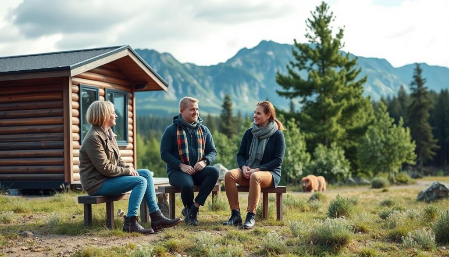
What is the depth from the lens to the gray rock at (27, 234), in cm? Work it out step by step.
Edge pixels: (20, 233), (33, 234)
Real span parallel to the image plane ≈ 17.0 cm
Span in pixels = √((33 - 20)² + (234 - 233)²) = 13 px
Focal length ≈ 460 px
Depth = focal length × real span / span in pixels = 460 × 17.0 / 13 = 601.5 cm
